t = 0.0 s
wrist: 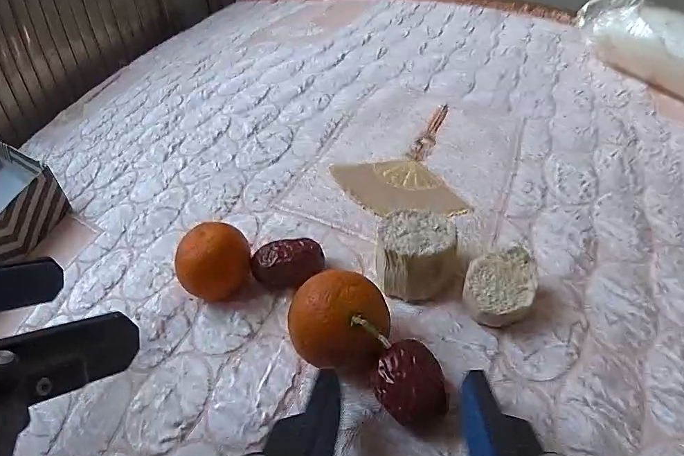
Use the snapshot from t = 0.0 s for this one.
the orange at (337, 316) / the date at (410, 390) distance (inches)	1.2
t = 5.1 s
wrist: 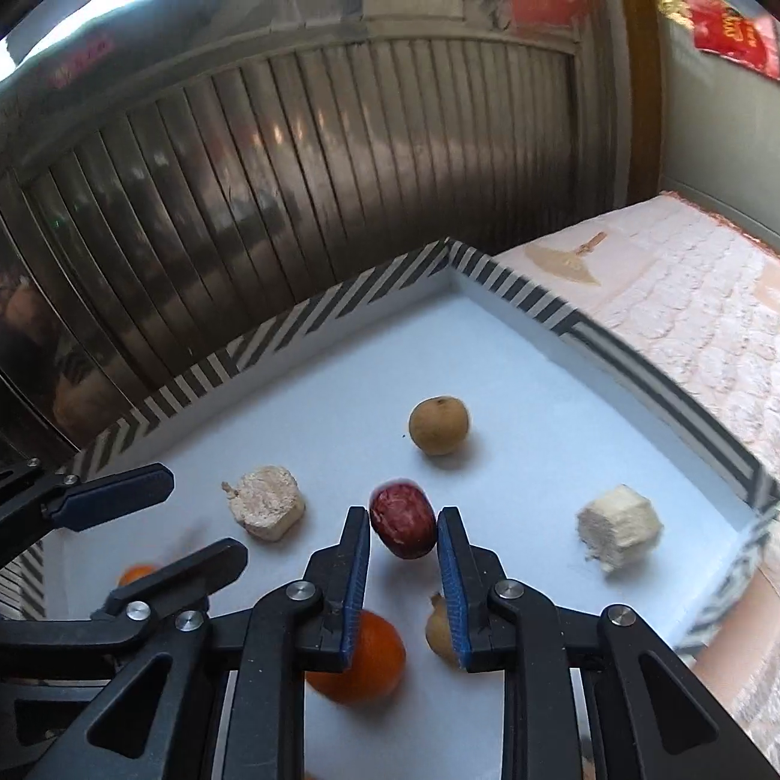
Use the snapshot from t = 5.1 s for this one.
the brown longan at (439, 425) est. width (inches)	1.0
